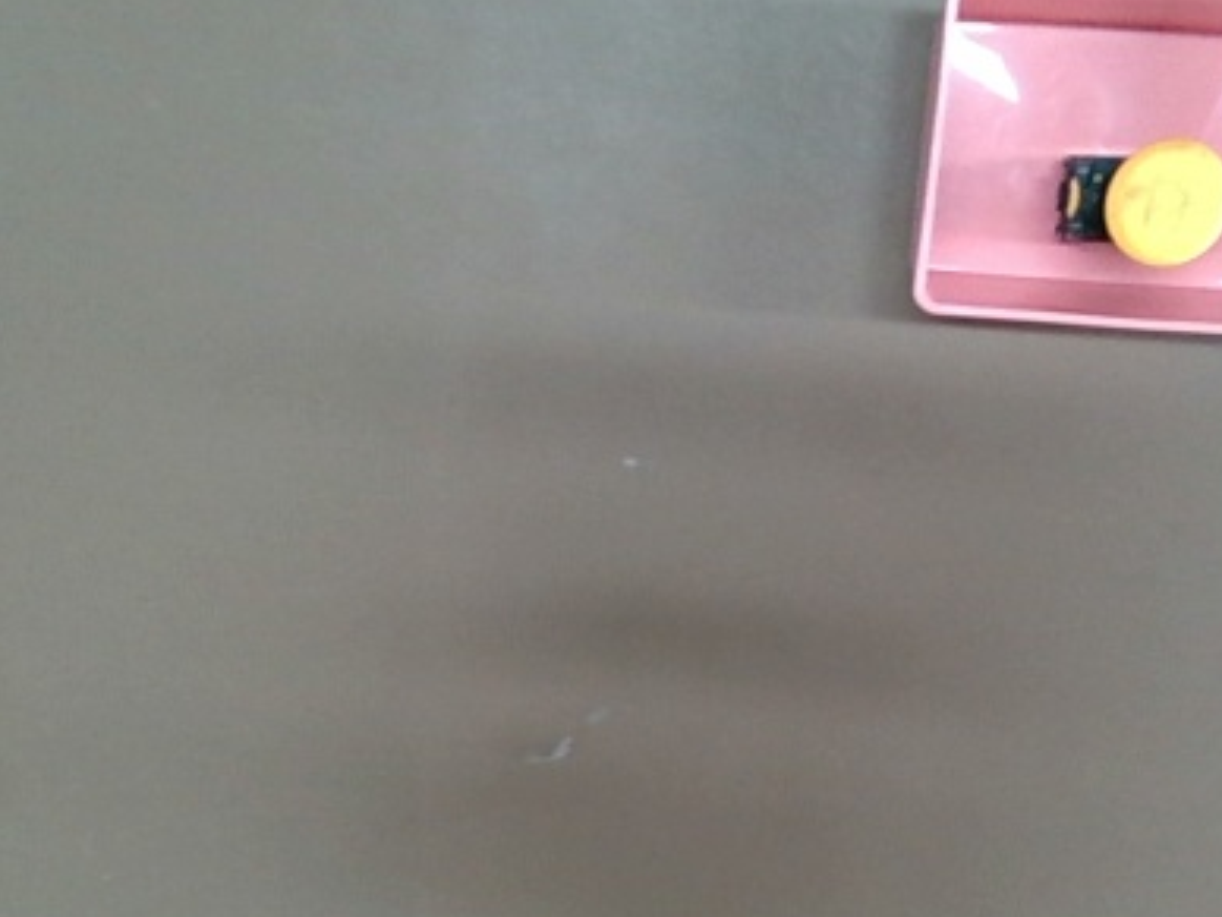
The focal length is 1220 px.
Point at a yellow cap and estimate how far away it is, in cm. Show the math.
Position in the image: (1173, 187)
Endpoints: (1170, 140), (1170, 266)
Size in pixels = 266 - 140 = 126 px
Actual size ≈ 3.8 cm
Distance = focal length × actual size / size in pixels = 1220 × 3.8 / 126 = 36.8 cm
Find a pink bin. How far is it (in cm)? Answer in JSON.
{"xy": [1069, 61], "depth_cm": 44.5}
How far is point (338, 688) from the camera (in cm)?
54.2
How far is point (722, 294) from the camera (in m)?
0.479
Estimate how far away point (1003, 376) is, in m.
0.484
